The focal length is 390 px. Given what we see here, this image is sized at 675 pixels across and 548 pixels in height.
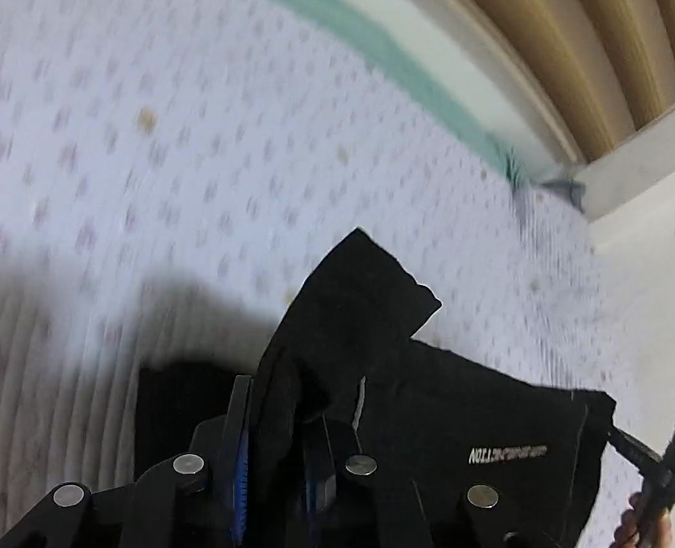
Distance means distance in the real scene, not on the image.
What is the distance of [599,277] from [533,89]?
47.7 cm

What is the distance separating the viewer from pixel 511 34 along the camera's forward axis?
652 millimetres

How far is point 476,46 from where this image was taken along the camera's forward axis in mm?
697

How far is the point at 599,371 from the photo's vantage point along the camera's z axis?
0.728m

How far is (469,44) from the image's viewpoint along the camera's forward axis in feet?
2.275

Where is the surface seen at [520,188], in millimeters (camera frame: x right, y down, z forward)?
(458, -209, 890)

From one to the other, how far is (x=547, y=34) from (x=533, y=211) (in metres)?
0.416

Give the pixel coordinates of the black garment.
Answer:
(479,422)

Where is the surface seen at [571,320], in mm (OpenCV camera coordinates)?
(535, 99, 779)

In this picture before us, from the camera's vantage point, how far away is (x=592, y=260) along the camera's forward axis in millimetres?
858

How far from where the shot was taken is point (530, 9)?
598mm

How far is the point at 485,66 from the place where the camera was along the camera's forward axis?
0.736m

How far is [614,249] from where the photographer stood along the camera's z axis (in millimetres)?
990
